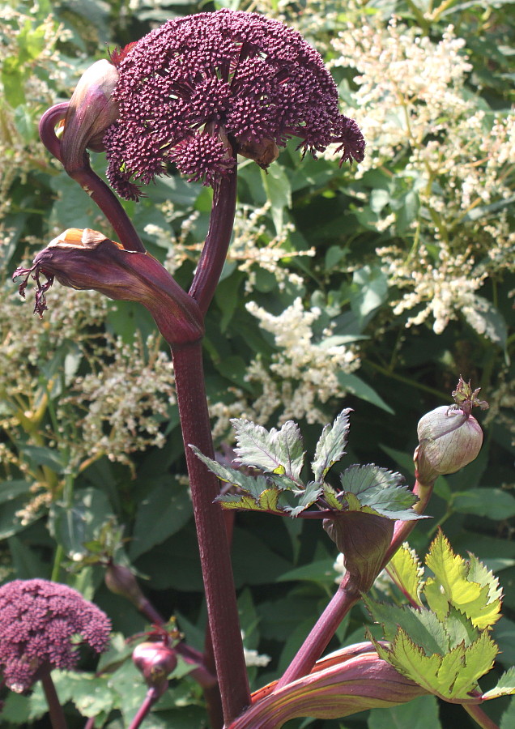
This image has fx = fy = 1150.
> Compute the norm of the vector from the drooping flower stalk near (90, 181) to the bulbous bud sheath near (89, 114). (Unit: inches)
1.3 in
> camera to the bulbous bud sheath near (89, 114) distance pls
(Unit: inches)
22.4 in
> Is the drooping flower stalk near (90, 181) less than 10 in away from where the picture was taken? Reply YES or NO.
NO
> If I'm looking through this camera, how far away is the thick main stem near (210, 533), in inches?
23.4 in
